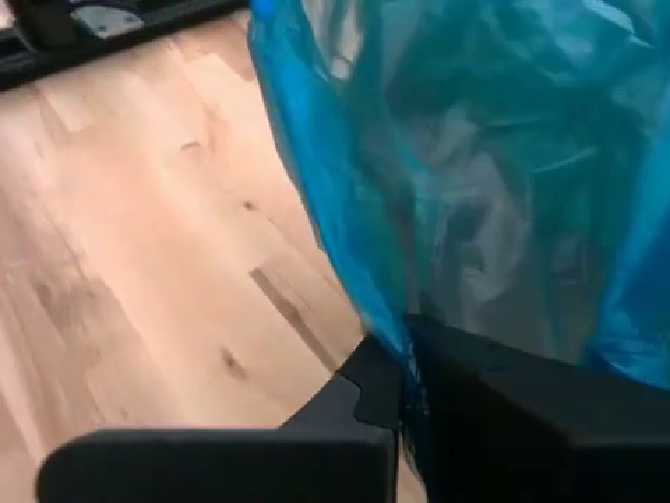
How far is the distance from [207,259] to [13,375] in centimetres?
15.1

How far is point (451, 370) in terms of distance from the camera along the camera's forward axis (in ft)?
0.235

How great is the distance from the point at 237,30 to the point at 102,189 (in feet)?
0.894

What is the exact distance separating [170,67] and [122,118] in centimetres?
9.1

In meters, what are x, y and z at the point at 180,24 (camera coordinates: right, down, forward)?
(-0.183, -0.270, 0.545)

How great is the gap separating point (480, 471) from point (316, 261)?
1.041ft

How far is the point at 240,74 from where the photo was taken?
506 mm

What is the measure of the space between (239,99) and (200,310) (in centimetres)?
24.5

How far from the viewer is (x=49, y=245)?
0.374 m

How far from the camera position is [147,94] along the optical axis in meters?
0.480

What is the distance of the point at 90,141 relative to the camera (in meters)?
0.439

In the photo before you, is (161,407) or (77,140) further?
(77,140)

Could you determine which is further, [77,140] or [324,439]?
[77,140]

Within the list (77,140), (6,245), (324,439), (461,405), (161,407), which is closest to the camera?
(324,439)

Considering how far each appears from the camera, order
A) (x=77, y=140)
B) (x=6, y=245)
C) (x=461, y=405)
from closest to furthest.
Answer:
(x=461, y=405) → (x=6, y=245) → (x=77, y=140)

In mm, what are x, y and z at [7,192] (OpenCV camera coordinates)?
(-284, -51, 402)

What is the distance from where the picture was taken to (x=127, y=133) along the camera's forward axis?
448 millimetres

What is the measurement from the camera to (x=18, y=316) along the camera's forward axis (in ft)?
1.114

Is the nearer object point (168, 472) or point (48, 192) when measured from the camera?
point (168, 472)

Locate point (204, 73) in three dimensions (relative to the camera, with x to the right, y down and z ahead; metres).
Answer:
(-0.143, -0.196, 0.504)

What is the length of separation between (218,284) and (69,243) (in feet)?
0.425

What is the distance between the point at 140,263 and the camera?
368mm

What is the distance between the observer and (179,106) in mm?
472
